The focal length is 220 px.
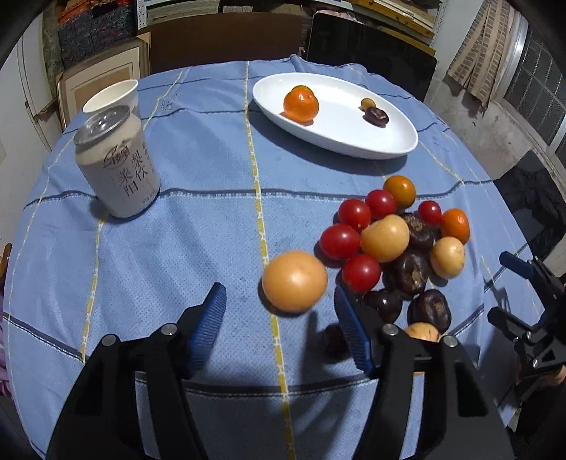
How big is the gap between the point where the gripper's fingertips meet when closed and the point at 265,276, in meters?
0.02

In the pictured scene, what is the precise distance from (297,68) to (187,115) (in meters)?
0.32

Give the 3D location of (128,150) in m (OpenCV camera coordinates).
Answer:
(-0.112, -0.062, 0.125)

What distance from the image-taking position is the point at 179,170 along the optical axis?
20.4cm

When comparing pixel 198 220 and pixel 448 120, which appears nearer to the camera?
pixel 198 220

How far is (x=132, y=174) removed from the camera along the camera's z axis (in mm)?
140

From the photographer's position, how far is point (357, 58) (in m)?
0.91

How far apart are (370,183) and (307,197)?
8.7cm

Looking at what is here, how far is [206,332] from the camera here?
3.18 inches

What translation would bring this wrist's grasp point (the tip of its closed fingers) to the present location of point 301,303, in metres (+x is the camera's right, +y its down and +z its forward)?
(0.014, 0.010, 0.003)

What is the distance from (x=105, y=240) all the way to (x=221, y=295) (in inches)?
5.38

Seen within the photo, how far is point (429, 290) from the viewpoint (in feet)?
0.49

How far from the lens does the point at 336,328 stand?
13.1 centimetres

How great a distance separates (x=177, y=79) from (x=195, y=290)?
0.46 meters

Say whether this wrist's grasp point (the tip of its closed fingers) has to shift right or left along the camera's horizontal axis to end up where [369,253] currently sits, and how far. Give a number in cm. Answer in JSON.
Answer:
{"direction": "right", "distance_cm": 7.0}

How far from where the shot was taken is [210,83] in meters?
0.34

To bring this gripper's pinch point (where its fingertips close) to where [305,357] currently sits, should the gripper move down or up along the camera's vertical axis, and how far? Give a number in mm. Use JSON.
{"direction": "down", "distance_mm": 51}

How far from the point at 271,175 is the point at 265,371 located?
17.4 cm

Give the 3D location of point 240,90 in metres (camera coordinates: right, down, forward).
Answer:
(-0.071, -0.254, 0.324)

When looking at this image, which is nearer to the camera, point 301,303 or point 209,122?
point 301,303

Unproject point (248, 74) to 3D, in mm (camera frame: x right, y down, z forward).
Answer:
(-68, -346, 377)

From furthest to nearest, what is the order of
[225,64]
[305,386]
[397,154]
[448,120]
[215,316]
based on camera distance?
[448,120]
[225,64]
[397,154]
[305,386]
[215,316]

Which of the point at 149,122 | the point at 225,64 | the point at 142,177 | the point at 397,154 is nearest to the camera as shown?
the point at 142,177

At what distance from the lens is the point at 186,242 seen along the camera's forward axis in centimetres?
16.6

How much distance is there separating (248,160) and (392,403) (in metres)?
0.23

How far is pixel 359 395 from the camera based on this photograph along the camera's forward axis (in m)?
0.12

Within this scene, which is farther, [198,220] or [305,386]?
[198,220]
